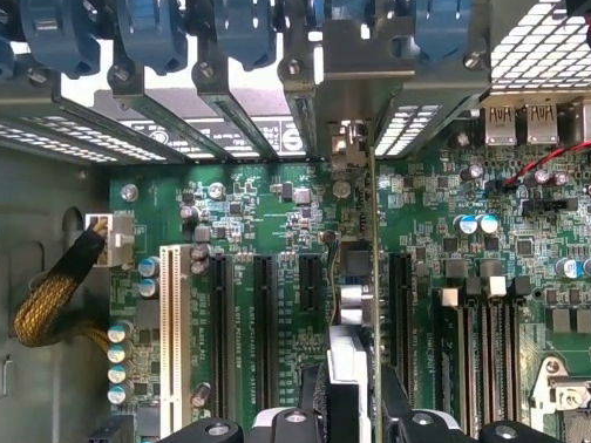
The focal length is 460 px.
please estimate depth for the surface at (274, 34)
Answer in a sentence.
The camera is 100 mm from the surface at (274, 34).
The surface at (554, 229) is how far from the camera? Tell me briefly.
Around 206 mm.
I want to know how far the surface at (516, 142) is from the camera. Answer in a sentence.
The depth is 194 mm.
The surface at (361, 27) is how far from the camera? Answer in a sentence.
The depth is 102 mm.
